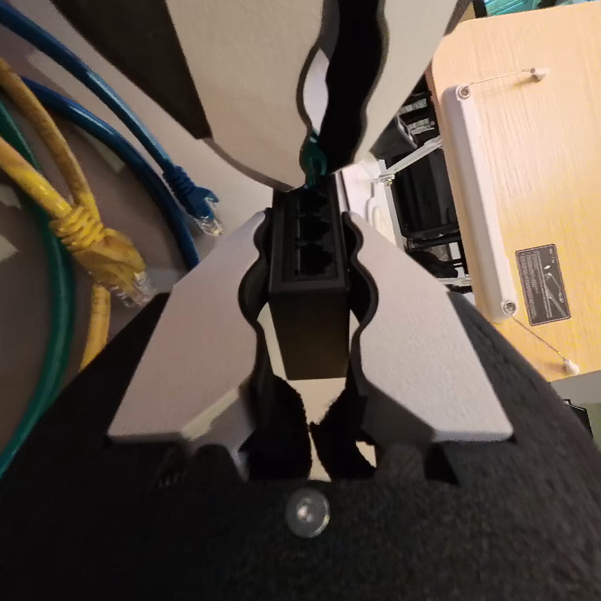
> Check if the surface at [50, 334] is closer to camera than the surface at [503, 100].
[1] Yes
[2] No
[1]
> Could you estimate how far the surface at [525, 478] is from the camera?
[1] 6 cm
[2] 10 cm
[1]
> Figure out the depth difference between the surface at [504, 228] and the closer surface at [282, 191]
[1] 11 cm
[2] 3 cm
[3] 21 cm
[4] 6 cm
[3]
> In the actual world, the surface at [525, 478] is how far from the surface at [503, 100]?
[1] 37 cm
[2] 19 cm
[1]
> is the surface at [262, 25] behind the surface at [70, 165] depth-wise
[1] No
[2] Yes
[1]
